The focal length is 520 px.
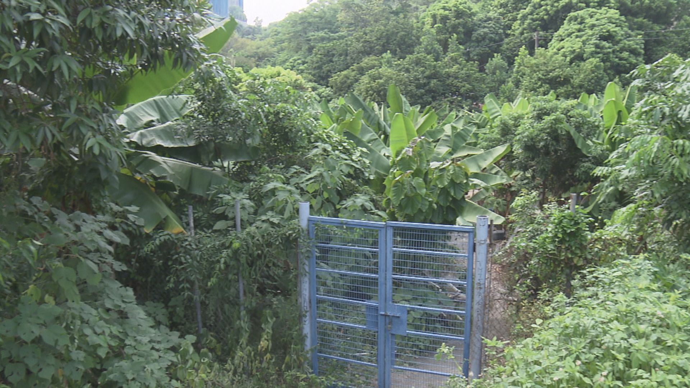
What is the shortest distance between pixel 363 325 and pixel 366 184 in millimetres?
2162

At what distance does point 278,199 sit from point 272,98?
126 centimetres

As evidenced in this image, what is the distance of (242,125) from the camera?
4938 millimetres

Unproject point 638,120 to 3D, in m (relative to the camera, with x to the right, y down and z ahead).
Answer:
(2.36, -0.59, 4.16)

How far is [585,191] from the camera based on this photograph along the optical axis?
8336mm

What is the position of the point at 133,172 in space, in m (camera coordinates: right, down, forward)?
(-2.03, -0.20, 4.96)

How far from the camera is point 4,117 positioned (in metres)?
3.07

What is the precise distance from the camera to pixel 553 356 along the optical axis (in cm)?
262

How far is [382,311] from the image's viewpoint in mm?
4355

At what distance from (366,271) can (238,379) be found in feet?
4.49

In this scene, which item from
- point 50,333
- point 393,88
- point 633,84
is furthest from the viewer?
point 393,88

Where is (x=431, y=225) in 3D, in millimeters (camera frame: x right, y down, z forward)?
(686, 254, 4129)

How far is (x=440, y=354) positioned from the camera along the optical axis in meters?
3.55

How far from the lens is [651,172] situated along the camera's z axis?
3.79 metres

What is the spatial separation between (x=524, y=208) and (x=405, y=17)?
76.3 feet

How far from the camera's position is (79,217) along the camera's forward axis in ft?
11.9

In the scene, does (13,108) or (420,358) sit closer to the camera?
(13,108)

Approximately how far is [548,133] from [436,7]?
2104 centimetres

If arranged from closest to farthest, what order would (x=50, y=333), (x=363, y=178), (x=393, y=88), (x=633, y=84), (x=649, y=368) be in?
1. (x=649, y=368)
2. (x=50, y=333)
3. (x=633, y=84)
4. (x=363, y=178)
5. (x=393, y=88)

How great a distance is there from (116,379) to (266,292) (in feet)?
5.34

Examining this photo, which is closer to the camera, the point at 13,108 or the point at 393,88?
the point at 13,108

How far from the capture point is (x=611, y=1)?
22.9m
